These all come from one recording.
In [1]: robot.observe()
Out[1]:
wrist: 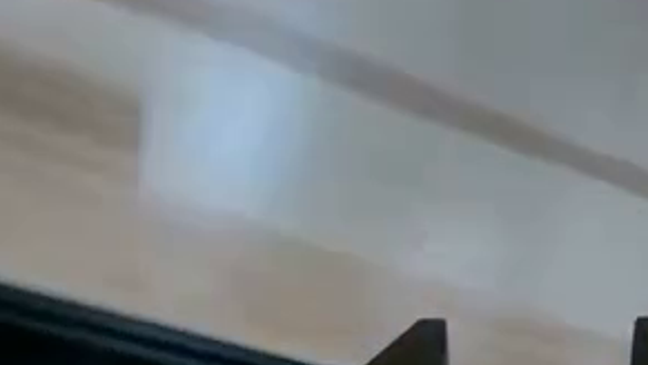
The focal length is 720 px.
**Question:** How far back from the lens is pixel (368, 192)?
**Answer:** 13.9 centimetres.

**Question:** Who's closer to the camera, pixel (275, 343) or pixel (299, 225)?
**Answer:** Pixel (299, 225).

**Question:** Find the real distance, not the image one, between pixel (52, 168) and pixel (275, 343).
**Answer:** 7.5 centimetres.

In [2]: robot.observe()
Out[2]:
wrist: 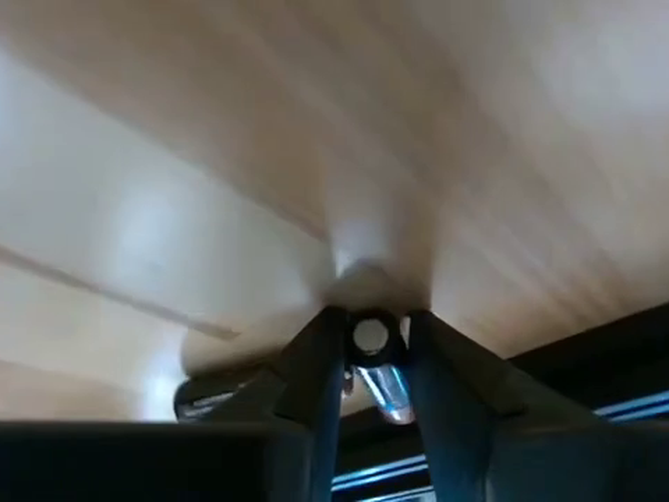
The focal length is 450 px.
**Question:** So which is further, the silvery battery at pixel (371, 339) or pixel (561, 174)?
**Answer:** The silvery battery at pixel (371, 339).

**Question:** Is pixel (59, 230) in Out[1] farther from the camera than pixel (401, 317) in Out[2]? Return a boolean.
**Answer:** True

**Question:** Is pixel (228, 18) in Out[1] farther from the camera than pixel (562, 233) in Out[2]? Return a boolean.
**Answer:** True

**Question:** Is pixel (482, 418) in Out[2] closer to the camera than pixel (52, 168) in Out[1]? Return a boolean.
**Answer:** True

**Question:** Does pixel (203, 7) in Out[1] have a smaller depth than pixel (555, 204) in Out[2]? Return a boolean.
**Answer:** False

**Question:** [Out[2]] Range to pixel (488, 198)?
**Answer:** 7.3 centimetres.

